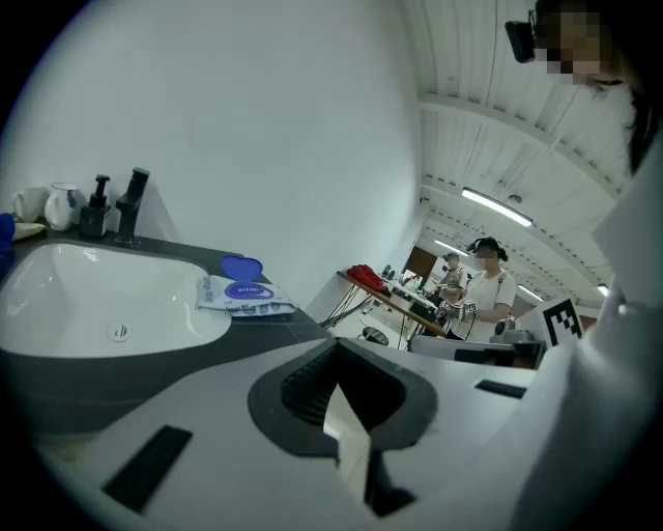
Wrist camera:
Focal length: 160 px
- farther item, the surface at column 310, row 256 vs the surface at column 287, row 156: The surface at column 310, row 256
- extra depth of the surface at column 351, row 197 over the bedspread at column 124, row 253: No bedspread in view
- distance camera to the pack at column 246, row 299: 29 cm
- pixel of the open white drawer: Not in frame
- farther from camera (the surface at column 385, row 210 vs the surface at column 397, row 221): The surface at column 397, row 221
